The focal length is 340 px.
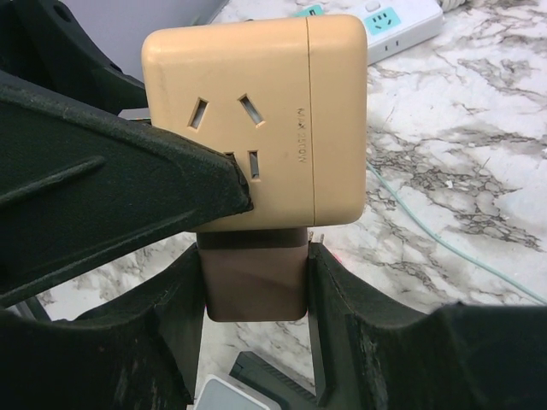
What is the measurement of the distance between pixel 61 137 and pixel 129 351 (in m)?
0.052

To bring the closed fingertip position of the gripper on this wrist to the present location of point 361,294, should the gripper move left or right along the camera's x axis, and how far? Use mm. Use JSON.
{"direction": "right", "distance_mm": 28}

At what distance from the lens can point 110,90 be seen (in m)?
0.145

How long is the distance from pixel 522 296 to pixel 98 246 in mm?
312

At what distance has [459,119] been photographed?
0.343 m

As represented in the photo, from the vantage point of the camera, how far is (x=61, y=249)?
87 millimetres

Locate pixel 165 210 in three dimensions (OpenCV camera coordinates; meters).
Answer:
(-0.028, 0.001, 0.084)

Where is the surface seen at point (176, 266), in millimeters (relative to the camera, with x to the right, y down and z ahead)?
(-34, 20, 113)

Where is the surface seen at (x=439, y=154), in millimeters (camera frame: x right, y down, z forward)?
(166, -54, 337)

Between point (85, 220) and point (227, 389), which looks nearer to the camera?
point (85, 220)

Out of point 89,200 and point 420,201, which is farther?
point 420,201

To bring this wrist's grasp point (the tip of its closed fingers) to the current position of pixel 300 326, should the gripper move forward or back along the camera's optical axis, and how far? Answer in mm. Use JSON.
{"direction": "forward", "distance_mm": 174}

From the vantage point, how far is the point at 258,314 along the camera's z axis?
126mm

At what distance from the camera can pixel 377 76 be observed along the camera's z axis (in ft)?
1.316

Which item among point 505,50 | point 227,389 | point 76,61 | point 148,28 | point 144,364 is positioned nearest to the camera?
point 144,364

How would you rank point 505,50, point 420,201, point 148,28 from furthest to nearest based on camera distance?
point 148,28 → point 505,50 → point 420,201

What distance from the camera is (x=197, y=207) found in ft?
0.275

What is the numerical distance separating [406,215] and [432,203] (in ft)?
0.087

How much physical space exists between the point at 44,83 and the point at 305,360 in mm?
287

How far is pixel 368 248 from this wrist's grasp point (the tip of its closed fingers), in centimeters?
20.4

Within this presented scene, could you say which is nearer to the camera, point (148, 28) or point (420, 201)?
point (420, 201)

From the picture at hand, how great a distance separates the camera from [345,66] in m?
0.085

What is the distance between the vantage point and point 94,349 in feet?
0.168

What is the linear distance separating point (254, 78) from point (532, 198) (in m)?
0.311

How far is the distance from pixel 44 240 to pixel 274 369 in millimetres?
268

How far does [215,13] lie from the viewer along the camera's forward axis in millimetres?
577

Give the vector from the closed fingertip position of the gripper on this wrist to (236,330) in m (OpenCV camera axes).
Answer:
(-0.035, 0.108, 0.196)
